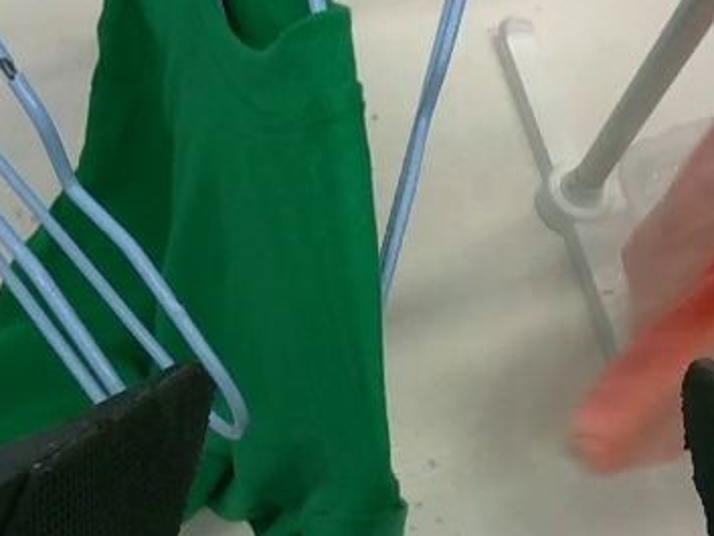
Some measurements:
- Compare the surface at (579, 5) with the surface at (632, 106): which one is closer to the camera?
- the surface at (632, 106)
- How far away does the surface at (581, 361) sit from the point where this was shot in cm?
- approximately 58cm
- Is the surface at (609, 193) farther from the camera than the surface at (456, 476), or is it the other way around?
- the surface at (609, 193)
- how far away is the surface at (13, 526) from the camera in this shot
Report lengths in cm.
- approximately 10cm
